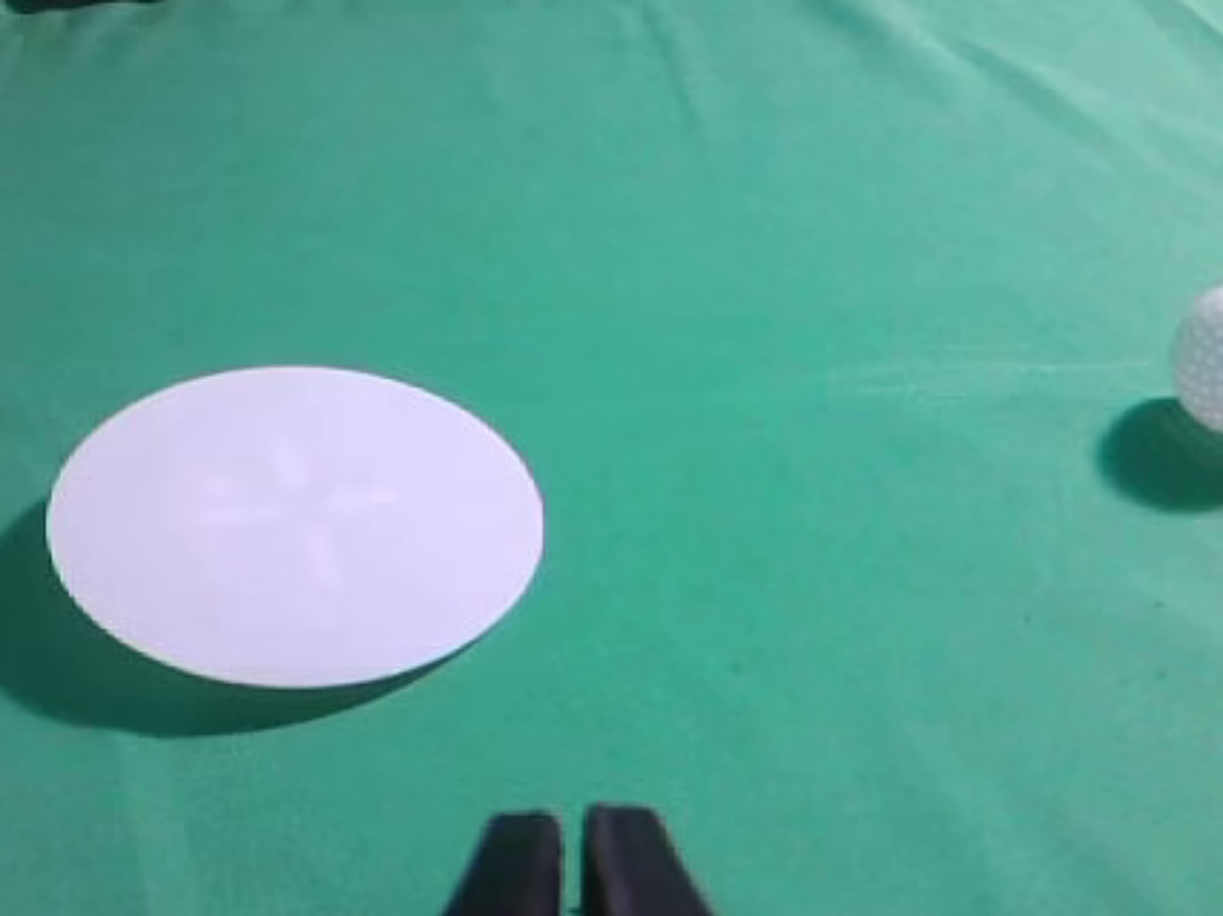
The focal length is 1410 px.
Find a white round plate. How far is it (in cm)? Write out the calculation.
Position in the image: (294, 524)
Edge pixels: (47, 528), (541, 528)
Span in the image = 541 − 47 = 494 px
Physical span ≈ 11.9 cm
Depth = focal length × physical span ÷ span in the image = 1410 × 11.9 ÷ 494 = 34.0 cm
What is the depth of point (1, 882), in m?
0.277
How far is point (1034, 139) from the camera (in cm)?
52.2
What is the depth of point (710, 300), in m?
0.442
